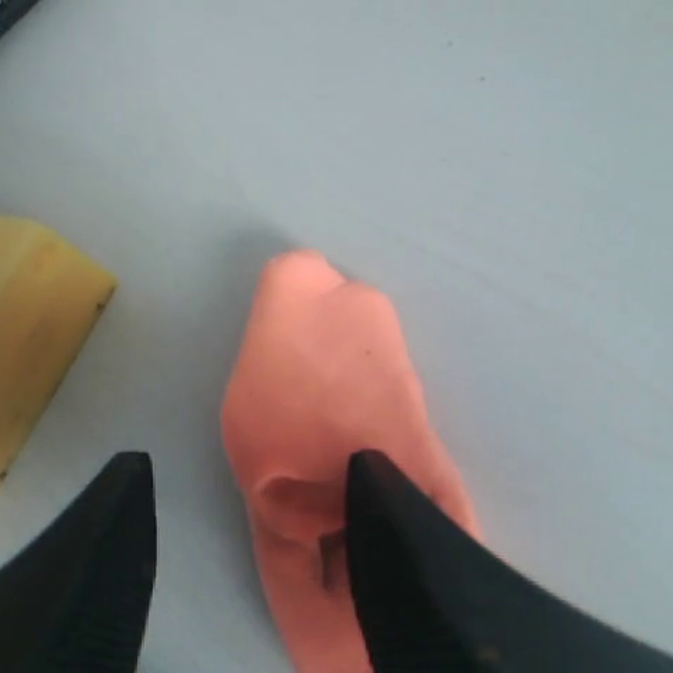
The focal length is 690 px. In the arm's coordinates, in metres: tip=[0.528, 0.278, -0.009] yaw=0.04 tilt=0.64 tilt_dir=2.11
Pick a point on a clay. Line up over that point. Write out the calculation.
Clay: at (324, 386)
Where the gripper would land: (272, 498)
Error right in the image ≈ 0.010 m
Error up in the image ≈ 0.021 m
Image right, in the arm's axes = (cos(yaw), sin(yaw)) = (cos(0.04), sin(0.04)) = (0.999, 0.040)
Image up, in the arm's axes = (-sin(yaw), cos(yaw)) = (-0.040, 0.999)
Move = error right × image right + error up × image up = 0.010 × (0.999, 0.040) + 0.021 × (-0.040, 0.999) = (0.009, 0.021) m
New position = tip + move = (0.528, 0.278) + (0.009, 0.021) = (0.537, 0.299) m
Distance to move = √(0.009² + 0.021²) = 0.023 m
Lined up before the move (within 0.02 m)? 0.023 ≥ 0.02, so no
